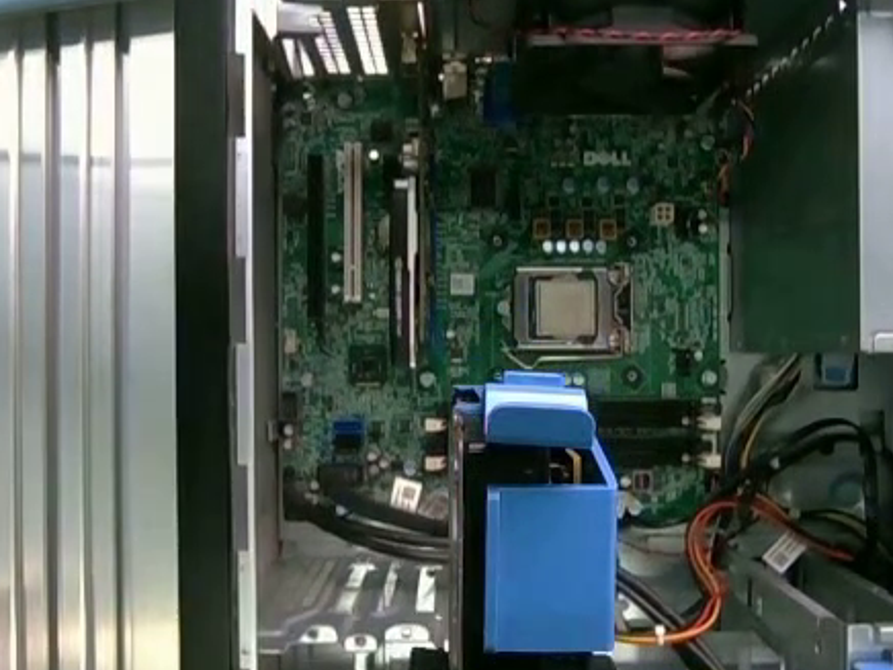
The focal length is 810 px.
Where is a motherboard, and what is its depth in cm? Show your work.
Location: (470, 240)
Edge pixels: (281, 291), (719, 291)
Size in the image = 719 - 281 = 438 px
Physical size ≈ 24.3 cm
Distance from the camera = focal length · physical size / size in the image = 810 · 24.3 / 438 = 44.9 cm
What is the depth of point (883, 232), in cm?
31.1
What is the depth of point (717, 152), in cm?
45.1
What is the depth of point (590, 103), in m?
0.385
